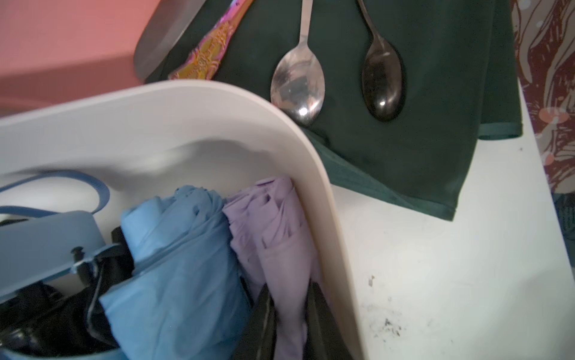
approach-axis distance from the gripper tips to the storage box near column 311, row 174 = 0.5 inches
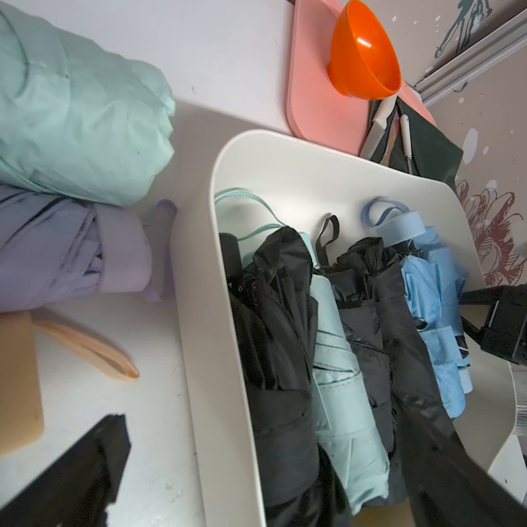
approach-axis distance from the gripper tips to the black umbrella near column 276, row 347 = 1.8 inches
